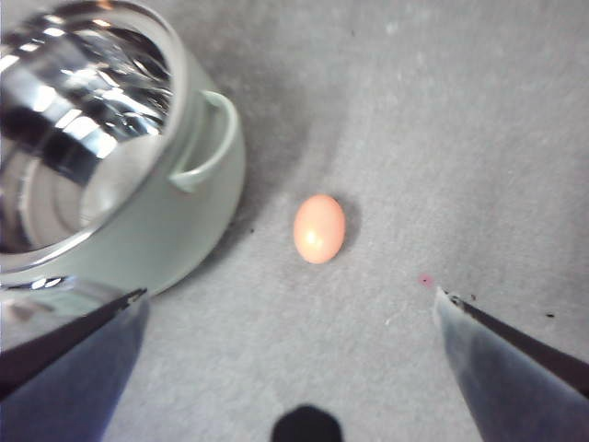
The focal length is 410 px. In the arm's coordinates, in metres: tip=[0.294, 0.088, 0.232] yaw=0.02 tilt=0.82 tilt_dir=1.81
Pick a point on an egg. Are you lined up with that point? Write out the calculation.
Egg: at (320, 229)
Spot straight below the gripper: (364, 375)
Gap right in the picture ≈ -0.026 m
Gap up in the picture ≈ 0.106 m
Picture right, in the arm's axes = (cos(yaw), sin(yaw)) = (cos(0.02), sin(0.02)) = (1.000, 0.020)
Picture up, in the arm's axes = (-sin(yaw), cos(yaw)) = (-0.020, 1.000)
Move = gap right · picture right + gap up · picture up = -0.026 · (1.000, 0.020) + 0.106 · (-0.020, 1.000) = (-0.028, 0.105) m
Target = tip + move = (0.294, 0.088) + (-0.028, 0.105) = (0.266, 0.193) m
Length of the move = √((-0.028)² + 0.105²) = 0.109 m
Lined up (within 0.02 m)? 0.109 ≥ 0.02, so no
